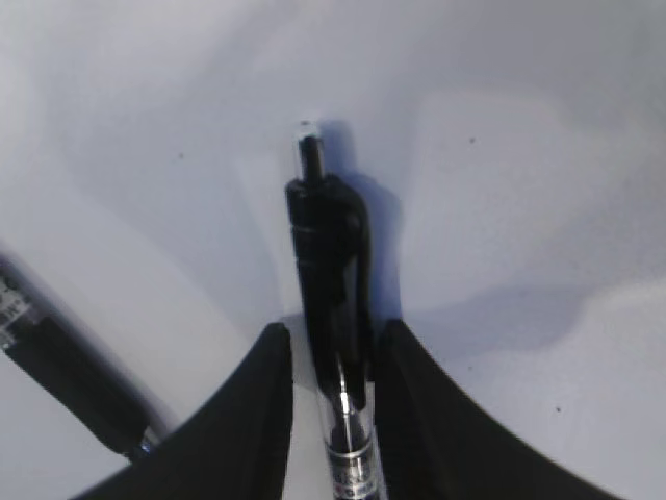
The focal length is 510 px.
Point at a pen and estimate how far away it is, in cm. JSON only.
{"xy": [327, 210], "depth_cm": 9.6}
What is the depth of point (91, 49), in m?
0.099
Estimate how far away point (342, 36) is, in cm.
9.2
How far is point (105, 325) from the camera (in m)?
0.126
